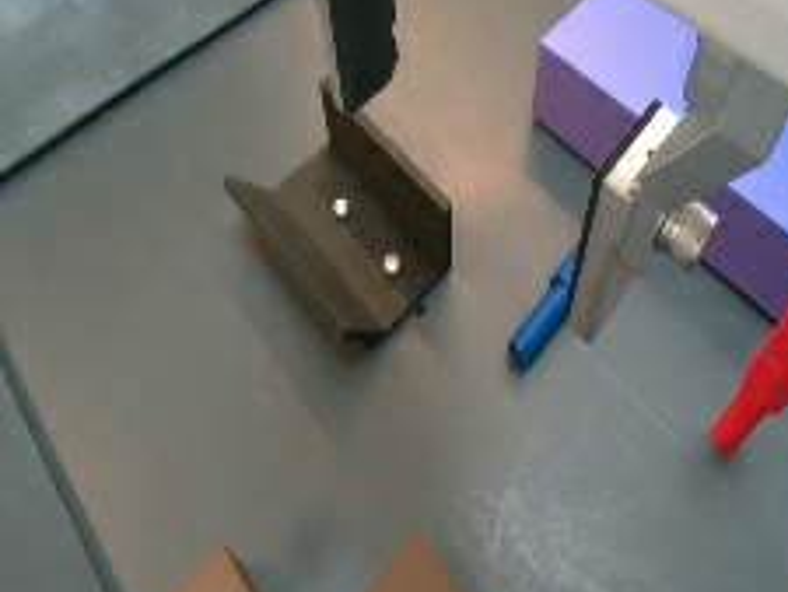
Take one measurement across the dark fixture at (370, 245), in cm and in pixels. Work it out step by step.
Physical span ≈ 11.8 cm
Endpoints: (299, 166), (418, 299)
Apparent span = √((418 − 299)² + (299 − 166)²) = 178 px
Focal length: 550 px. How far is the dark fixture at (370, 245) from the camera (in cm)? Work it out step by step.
Distance from the camera = focal length × physical span / apparent span = 550 × 11.8 / 178 = 36.5 cm
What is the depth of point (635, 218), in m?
0.11
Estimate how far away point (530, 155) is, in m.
0.40
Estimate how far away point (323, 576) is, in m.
0.28
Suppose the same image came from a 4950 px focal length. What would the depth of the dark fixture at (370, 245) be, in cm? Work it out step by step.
Distance from the camera = focal length × physical span / apparent span = 4950 × 11.8 / 178 = 328.1 cm
